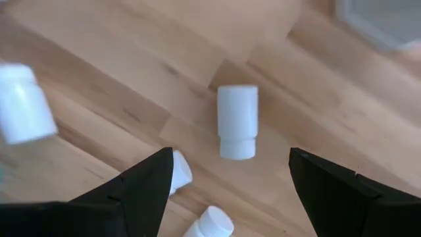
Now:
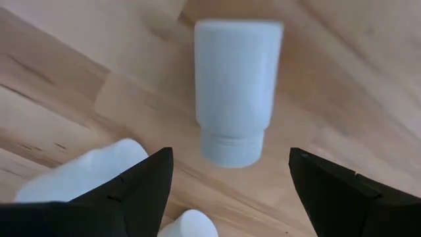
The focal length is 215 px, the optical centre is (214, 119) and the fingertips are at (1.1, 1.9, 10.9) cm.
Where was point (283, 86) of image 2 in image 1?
[265, 120]
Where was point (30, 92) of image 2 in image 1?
[126, 126]
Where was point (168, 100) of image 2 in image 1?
[202, 129]
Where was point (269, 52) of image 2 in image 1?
[252, 98]
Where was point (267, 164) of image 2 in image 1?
[263, 171]
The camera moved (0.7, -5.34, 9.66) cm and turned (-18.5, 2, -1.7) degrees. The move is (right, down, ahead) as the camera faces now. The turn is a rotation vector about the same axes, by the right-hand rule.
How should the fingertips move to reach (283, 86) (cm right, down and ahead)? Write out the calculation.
In image 1: (265, 120)
Lens distortion: small
Corrected for the turn = (265, 120) rotated by (18.5, -2, 1.7) degrees = (260, 50)
Shift in y = 50 - 86 = -36 px
Pixels from centre = 50 - 119 = -69 px
Depth = (focal length * move down - pixels from centre * move ahead) / shift = (215 * (-5.34) - (-69) * 9.66) / (-36) = (-1148.1 - (-666.54)) / (-36) = -481.56 / (-36) = 13.4 cm
Right of the camera = (x - centre x) * depth / focal length = (283 - 214) * 13.4 / 215 = 4.3 cm
Down from the camera = (y - centre y) * depth / focal length = (86 - 119) * 13.4 / 215 = -2.1 cm
From the fingertips = (right, down, depth) - fingertips = (4.3, -2.1, 13.4) - (1.1, 1.9, 10.9) = (3.2, -4.0, 2.5) cm
If I closed now, would that point be between the fingertips? no
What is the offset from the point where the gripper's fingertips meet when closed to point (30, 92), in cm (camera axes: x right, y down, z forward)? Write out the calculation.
In image 1: (126, 126)
Lens distortion: small
Corrected for the turn = (126, 126) rotated by (18.5, -2, 1.7) degrees = (114, 51)
Shift in x = 114 - 30 = 84 px
Pixels from centre = 114 - 214 = -100 px
Depth = (focal length * move right - pixels from centre * move ahead) / shift = (215 * 0.7 - (-100) * 9.66) / 84 = (150.5 - (-966)) / 84 = 1116.5 / 84 = 13.3 cm
Right of the camera ≈ -11.6 cm
Down from the camera ≈ -1.7 cm
From the fingertips = (right, down, depth) - fingertips = (-11.6, -1.7, 13.3) - (1.1, 1.9, 10.9) = (-12.7, -3.6, 2.4) cm
If I closed now, would that point be between the fingertips? no
